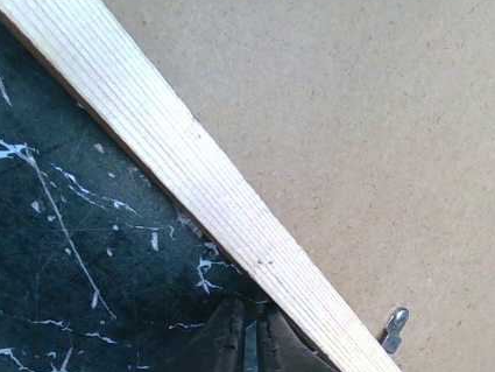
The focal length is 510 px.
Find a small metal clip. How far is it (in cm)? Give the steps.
Position in the image: (390, 338)
Endpoints: (386, 350), (403, 308)
Span in the image = sqrt((403 - 386)^2 + (350 - 308)^2) = 45 px
Actual span ≈ 1.6 cm
Depth = focal length * actual span / span in the image = 510 * 1.6 / 45 = 18.1 cm
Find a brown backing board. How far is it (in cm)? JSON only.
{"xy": [482, 121], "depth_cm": 15.7}
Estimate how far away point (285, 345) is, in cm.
10.6
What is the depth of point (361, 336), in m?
0.161
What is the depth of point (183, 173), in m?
0.115
